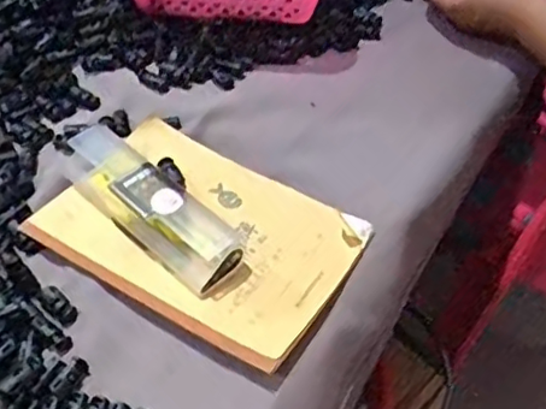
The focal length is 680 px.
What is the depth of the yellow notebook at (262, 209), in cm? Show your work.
Edges: (70, 186), (312, 325)
Actual size ~ 20.1 cm
Size in the image = sqrt((312 - 70)**2 + (325 - 186)**2) = 279 px
Distance from the camera = focal length * actual size / size in the image = 680 * 20.1 / 279 = 49.0 cm
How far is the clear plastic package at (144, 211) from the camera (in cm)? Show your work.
Edges: (72, 137), (229, 275)
Actual size ~ 14.8 cm
Size in the image = sqrt((229 - 72)**2 + (275 - 137)**2) = 209 px
Distance from the camera = focal length * actual size / size in the image = 680 * 14.8 / 209 = 48.2 cm
